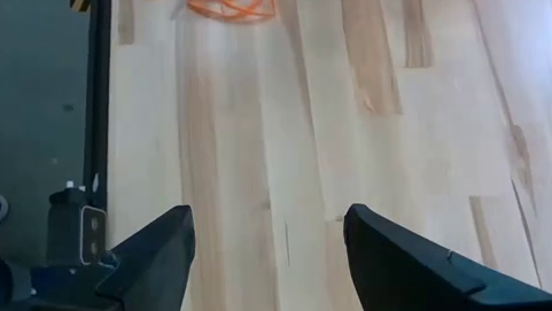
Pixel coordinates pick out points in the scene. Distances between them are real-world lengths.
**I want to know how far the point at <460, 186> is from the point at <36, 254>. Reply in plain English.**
The point at <36, 254> lies at a distance from the point at <460, 186> of about 113.5 centimetres.

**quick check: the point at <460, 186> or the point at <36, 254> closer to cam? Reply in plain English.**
In the comparison between the point at <460, 186> and the point at <36, 254>, the closer to the camera is the point at <460, 186>.

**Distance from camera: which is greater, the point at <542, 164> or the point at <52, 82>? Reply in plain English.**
Of the point at <542, 164> and the point at <52, 82>, the more remote from the camera is the point at <52, 82>.

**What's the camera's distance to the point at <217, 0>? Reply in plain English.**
From where the picture was taken, the point at <217, 0> is about 37.6 centimetres away.

